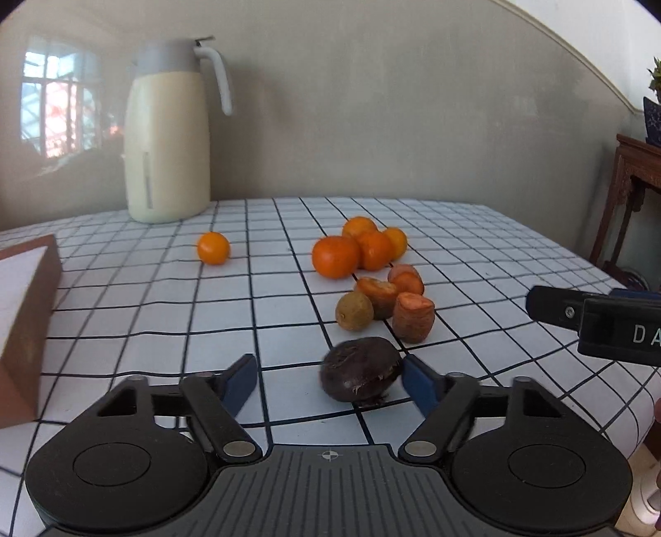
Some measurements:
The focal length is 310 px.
1. Assuming the axes x right, y down, z forward, what is the location of the cream thermos jug in mm relative to the camera?
(-215, -209, 325)
